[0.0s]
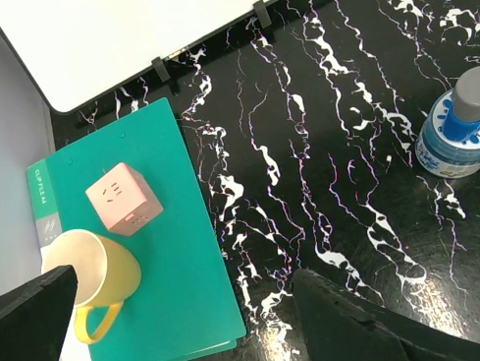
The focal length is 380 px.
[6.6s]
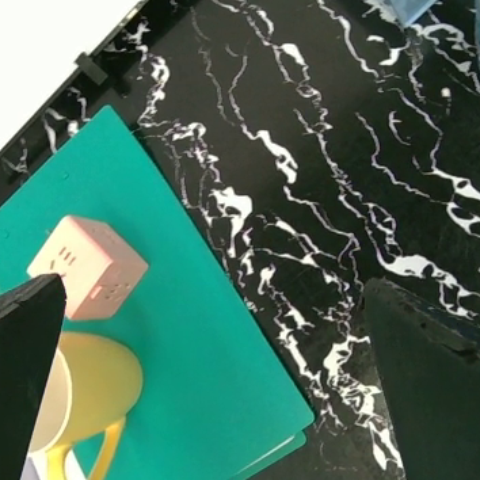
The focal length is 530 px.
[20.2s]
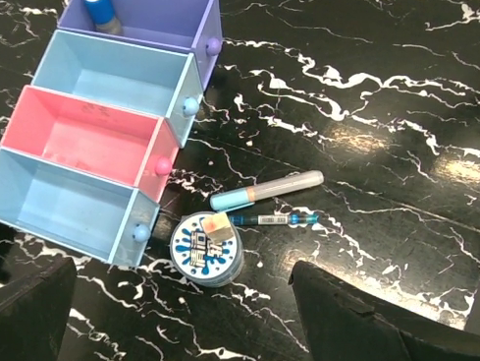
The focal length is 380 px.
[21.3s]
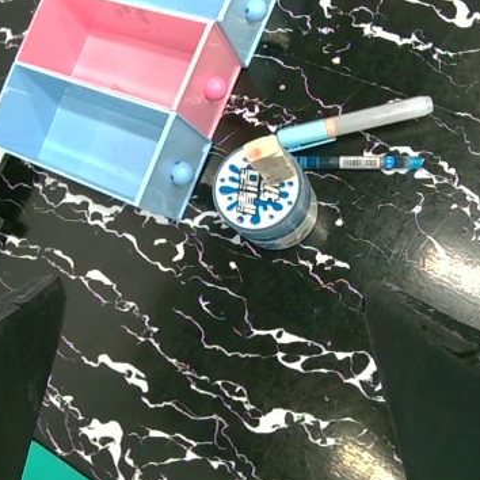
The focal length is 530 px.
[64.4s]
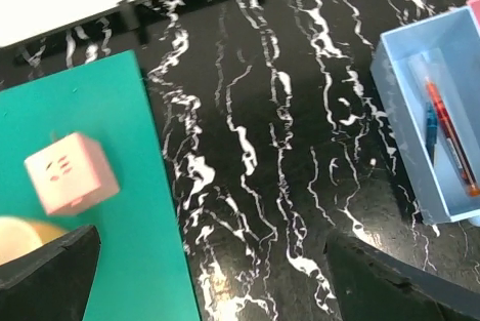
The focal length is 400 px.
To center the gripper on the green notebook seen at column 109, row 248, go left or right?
left
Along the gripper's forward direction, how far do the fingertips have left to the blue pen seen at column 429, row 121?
21.1 cm
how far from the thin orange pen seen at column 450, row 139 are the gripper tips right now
32.2 cm
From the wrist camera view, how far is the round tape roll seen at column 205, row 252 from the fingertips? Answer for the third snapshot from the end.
19.4 cm
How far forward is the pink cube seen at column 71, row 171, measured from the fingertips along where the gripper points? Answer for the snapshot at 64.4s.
16.6 cm
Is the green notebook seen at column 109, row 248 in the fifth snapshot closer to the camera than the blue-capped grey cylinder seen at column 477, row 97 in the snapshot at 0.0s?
no
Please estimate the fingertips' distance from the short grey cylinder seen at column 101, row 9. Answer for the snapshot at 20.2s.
40.8 cm
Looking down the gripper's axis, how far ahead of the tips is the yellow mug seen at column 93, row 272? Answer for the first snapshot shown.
14.5 cm
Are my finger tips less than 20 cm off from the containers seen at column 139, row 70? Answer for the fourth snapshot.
no
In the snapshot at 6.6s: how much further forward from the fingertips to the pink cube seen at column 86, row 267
15.2 cm
